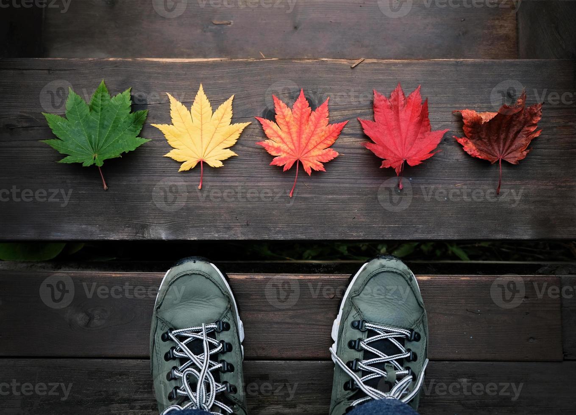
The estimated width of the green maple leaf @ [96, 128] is 12.0 centimeters.
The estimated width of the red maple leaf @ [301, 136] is 10.0 centimeters.
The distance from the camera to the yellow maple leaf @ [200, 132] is 50.6 centimeters.
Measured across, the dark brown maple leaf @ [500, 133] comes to 9.6 centimeters.
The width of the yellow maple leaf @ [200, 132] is 11.8 centimeters.
